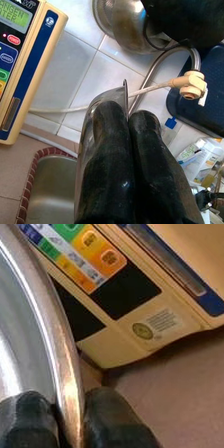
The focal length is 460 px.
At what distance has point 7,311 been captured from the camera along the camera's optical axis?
112mm

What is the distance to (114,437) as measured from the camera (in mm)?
72

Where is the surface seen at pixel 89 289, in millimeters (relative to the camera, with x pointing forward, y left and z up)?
(373, 19, 37)

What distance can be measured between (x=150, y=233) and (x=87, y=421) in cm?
23.3

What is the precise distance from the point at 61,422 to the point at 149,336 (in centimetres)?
29.4

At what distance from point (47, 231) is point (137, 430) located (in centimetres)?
29.8

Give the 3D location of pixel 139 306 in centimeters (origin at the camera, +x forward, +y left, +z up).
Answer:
(35.3, -2.0, 2.1)

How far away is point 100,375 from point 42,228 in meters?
0.18

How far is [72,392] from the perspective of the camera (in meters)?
0.09

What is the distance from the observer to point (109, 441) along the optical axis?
2.80 inches

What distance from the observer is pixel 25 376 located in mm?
111

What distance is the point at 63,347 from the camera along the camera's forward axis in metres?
0.09

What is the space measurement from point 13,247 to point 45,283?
0.01 m

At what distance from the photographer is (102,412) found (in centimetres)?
8.1

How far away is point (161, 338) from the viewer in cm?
36.7

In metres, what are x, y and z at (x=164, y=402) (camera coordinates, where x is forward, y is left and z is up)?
(0.351, -0.040, -0.052)

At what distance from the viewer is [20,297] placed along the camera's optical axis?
0.10m
